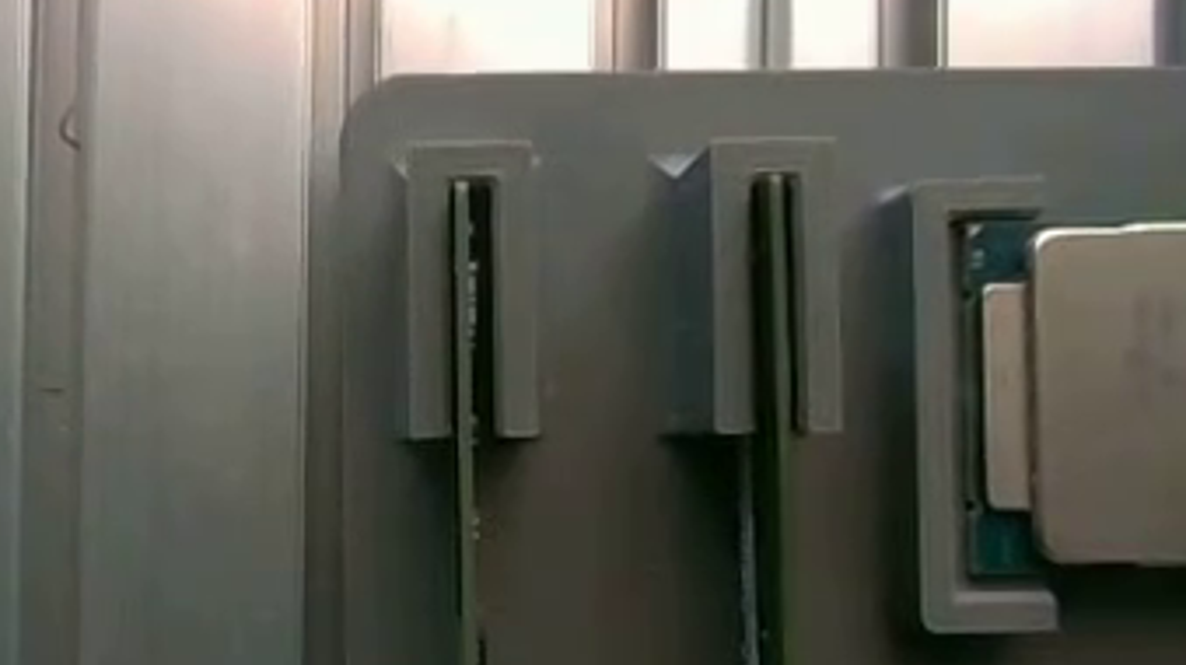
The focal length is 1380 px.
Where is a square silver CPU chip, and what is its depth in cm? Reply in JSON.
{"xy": [1177, 334], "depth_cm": 17.2}
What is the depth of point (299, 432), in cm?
19.2
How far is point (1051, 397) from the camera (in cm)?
17.2
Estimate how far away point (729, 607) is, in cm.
18.5
